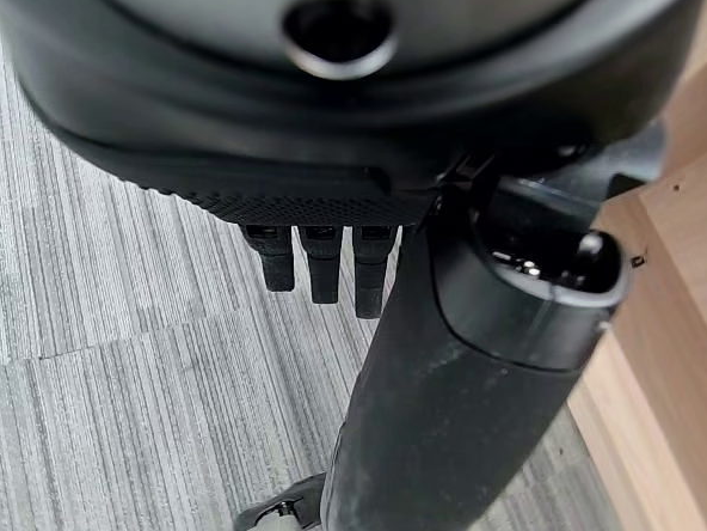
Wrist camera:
The z-distance from the camera to point column 229, row 187 is 63 millimetres.
The depth of point column 463, row 507 is 71 millimetres.
In this image, the depth of point column 127, row 232 is roughly 648 millimetres.
Along the camera's viewing axis, point column 243, row 295 is 641 millimetres out.
In camera coordinates, point column 495, row 388 has a depth of 62 millimetres.
Point column 13, row 209 lies at roughly 631 millimetres from the camera.
